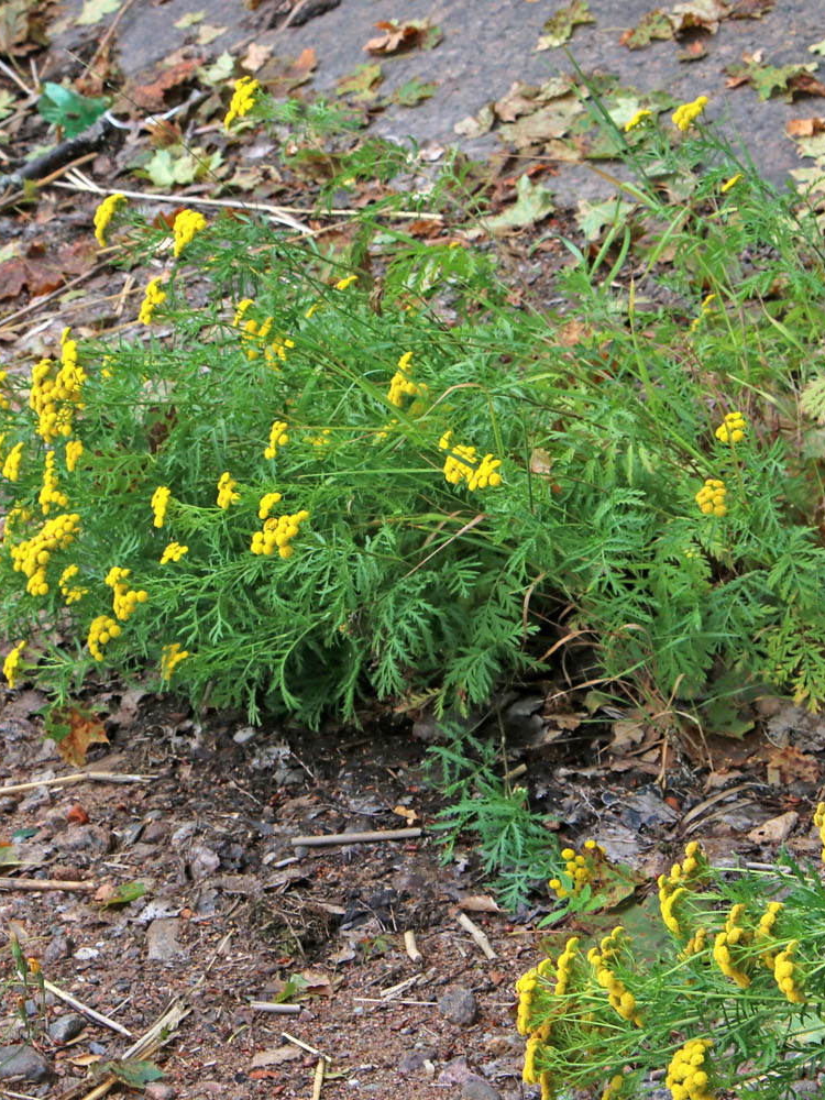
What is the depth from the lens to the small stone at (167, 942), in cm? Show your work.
Edge pixels: (165, 918), (165, 962)
True span parallel to the image plane ~ 9.3 cm
Span in the image = 962 - 918 = 44 px
Focal length ~ 1330 px
Distance = focal length * true span / span in the image = 1330 * 9.3 / 44 = 281.1 cm
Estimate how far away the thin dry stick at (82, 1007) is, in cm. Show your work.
Edge pixels: (42, 984), (134, 1039)
True span parallel to the image plane ~ 20.8 cm
Span in the image = sqrt((134 - 42)**2 + (1039 - 984)**2) = 107 px
Distance = focal length * true span / span in the image = 1330 * 20.8 / 107 = 258.5 cm
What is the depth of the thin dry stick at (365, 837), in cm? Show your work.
Edge pixels: (290, 843), (424, 832)
True span parallel to the image plane ~ 31.5 cm
Span in the image = sqrt((424 - 290)**2 + (843 - 832)**2) = 134 px
Distance = focal length * true span / span in the image = 1330 * 31.5 / 134 = 312.6 cm
